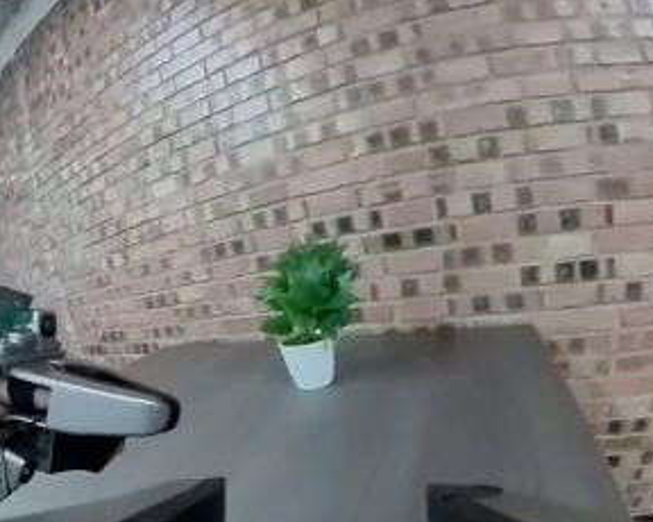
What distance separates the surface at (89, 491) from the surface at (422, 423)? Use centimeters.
Roughly 51.6 centimeters
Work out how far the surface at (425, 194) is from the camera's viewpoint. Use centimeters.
Roughly 78.8 centimeters
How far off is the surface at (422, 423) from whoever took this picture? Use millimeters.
Roughly 445 millimeters
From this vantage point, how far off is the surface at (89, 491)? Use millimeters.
Roughly 378 millimeters
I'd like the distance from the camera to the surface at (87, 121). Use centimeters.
Roughly 114.6 centimeters
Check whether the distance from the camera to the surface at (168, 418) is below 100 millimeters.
No
